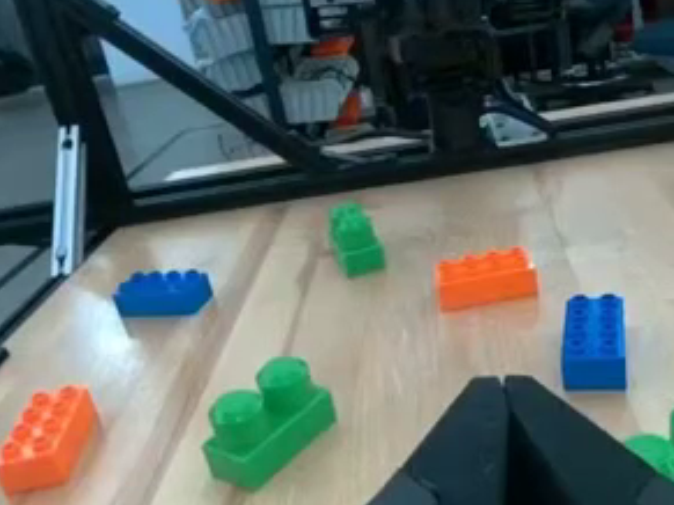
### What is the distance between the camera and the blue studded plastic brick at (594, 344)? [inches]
Estimated at 15.1 inches.

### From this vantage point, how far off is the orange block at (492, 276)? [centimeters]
About 47.5 centimeters.

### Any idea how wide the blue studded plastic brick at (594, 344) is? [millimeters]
Maybe 30 millimeters.

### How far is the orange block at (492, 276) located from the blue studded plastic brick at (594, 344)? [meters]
Approximately 0.108 meters.

